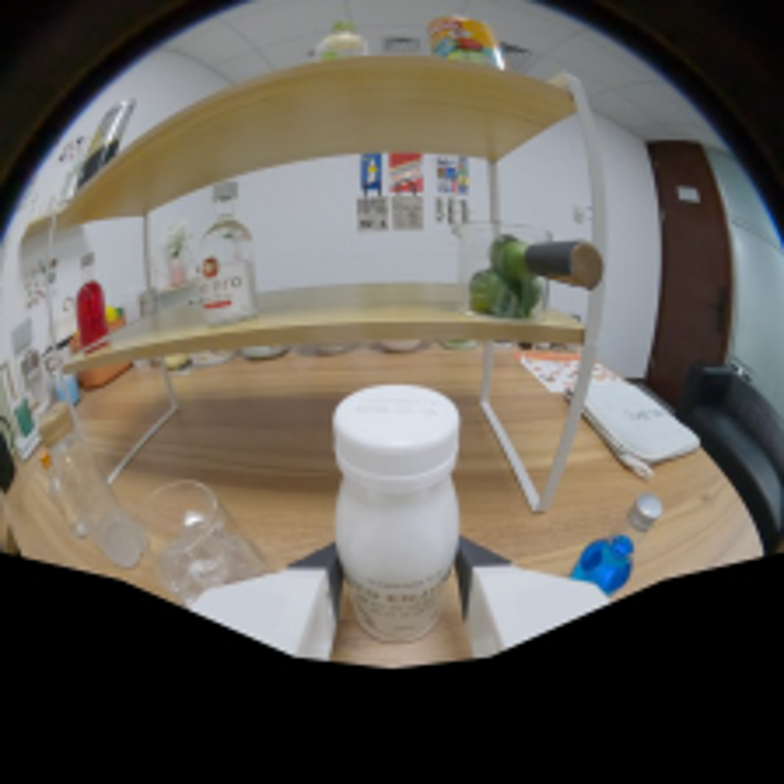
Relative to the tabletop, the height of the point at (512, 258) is 0.198 meters.
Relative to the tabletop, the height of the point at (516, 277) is 0.188 meters.
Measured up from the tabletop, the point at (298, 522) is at 0.000 meters.
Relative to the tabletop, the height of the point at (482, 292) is 0.177 meters.
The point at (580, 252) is 0.205 meters above the tabletop.
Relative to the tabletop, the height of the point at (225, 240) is 0.217 meters.
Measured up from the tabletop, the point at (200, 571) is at 0.064 meters.
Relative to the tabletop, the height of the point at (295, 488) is 0.000 meters.
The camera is 0.200 meters above the tabletop.
